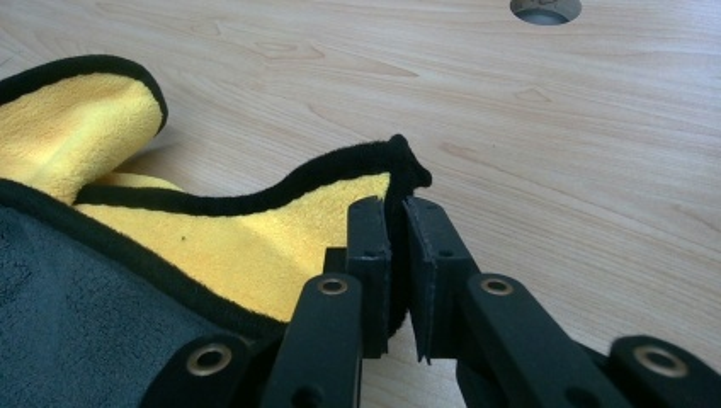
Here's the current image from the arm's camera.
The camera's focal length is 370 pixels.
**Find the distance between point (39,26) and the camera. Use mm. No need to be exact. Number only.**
339

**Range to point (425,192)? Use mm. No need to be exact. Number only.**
199

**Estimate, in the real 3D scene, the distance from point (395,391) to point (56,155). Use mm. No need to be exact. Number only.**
196

